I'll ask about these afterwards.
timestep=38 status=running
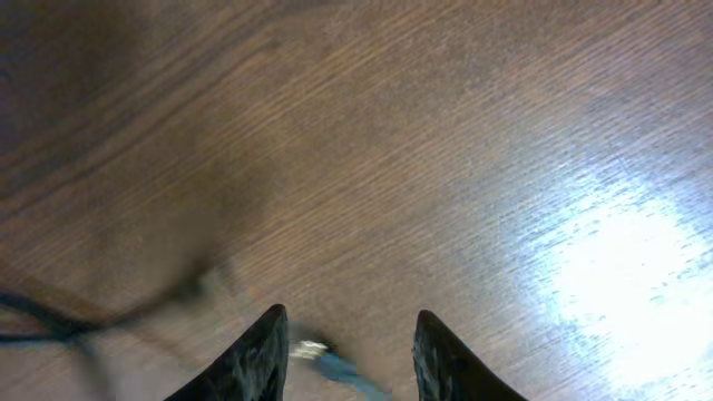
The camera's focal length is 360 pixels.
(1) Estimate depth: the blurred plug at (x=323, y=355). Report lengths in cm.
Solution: 19.1 centimetres
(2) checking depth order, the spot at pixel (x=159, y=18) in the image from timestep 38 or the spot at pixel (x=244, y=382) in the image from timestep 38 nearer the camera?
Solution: the spot at pixel (x=244, y=382) in the image from timestep 38
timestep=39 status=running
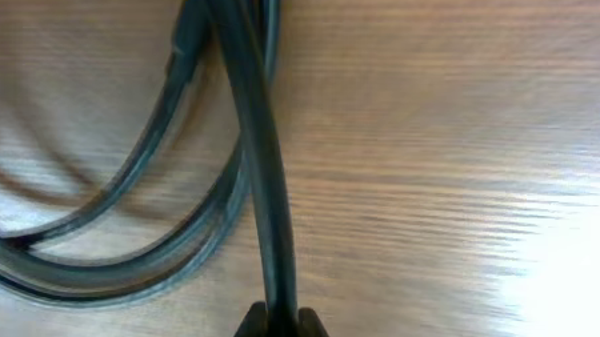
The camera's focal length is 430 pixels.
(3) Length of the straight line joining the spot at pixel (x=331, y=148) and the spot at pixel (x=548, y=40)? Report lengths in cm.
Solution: 6.3 centimetres
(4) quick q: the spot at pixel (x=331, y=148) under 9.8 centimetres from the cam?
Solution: no
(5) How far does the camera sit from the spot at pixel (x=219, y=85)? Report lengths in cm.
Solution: 13.0 centimetres
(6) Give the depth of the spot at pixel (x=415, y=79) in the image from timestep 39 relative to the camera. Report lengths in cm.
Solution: 12.0 centimetres
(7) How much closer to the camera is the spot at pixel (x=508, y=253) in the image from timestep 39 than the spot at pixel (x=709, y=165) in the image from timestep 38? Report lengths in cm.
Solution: 3.8 centimetres
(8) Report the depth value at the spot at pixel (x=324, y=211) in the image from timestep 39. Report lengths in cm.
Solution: 13.6 centimetres
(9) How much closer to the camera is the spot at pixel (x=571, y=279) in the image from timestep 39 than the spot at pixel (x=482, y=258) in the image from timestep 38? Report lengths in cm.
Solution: 5.1 centimetres
